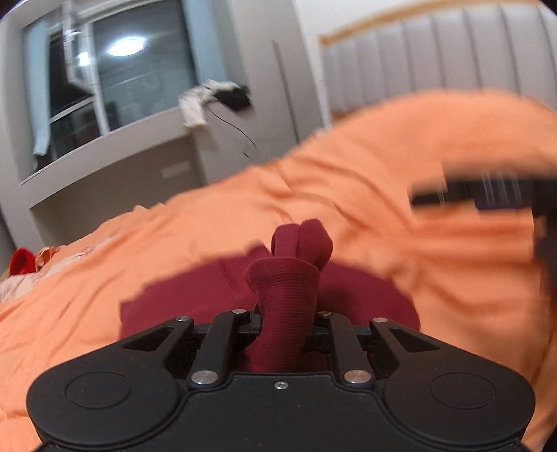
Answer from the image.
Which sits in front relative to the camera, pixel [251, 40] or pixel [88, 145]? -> Pixel [88, 145], by the look of it.
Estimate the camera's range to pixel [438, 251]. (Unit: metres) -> Close to 0.28 m.
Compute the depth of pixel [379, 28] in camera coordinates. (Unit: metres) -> 0.87 m, roughly.
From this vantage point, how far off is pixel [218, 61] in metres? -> I'd say 1.84 m.
